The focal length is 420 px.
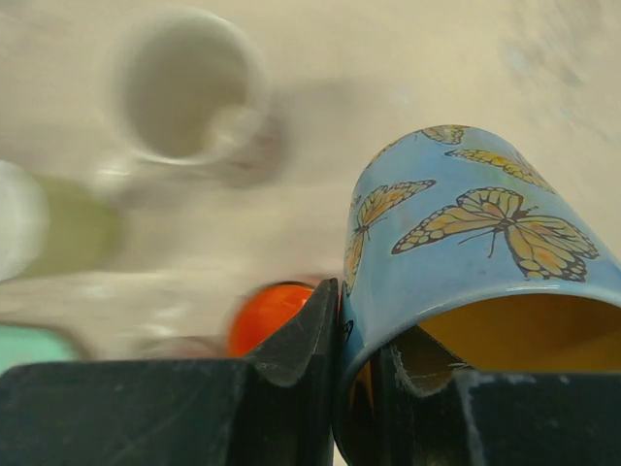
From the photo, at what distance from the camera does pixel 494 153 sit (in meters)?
0.120

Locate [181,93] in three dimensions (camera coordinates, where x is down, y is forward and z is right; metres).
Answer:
(-0.096, 0.303, -0.088)

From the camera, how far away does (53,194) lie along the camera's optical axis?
321 mm

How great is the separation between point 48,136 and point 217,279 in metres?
0.212

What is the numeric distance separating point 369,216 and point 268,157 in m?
0.286

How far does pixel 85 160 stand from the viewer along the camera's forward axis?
418 millimetres

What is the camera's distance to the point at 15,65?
434mm

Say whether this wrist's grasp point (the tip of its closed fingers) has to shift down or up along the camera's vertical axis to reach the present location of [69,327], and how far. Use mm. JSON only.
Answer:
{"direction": "down", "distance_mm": 59}

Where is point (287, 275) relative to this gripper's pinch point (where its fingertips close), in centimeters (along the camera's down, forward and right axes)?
(1.0, 23.8, -3.5)

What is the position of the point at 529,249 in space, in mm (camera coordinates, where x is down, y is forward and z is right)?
(3, 82, 45)

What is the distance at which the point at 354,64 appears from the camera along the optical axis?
0.389 meters

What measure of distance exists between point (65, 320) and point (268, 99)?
276mm

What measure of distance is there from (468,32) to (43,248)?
1.274 feet

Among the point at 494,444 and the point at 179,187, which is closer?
the point at 494,444

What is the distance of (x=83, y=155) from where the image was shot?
16.47 inches

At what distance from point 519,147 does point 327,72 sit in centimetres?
18.9

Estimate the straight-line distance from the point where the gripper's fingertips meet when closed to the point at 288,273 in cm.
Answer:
24.0

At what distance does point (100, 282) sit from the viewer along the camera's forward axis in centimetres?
40.8

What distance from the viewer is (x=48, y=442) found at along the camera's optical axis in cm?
3.3

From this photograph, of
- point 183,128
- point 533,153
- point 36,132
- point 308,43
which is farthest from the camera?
point 36,132

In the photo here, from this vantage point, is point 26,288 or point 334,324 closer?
point 334,324

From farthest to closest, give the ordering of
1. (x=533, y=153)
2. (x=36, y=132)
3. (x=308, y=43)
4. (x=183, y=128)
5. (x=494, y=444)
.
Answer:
(x=36, y=132) → (x=308, y=43) → (x=533, y=153) → (x=183, y=128) → (x=494, y=444)

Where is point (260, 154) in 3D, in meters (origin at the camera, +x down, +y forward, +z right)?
(-0.072, 0.396, -0.045)

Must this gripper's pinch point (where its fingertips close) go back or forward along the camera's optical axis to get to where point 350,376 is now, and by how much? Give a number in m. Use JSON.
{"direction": "back", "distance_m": 0.057}

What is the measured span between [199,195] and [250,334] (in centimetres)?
15.5

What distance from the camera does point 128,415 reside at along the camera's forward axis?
0.033 m
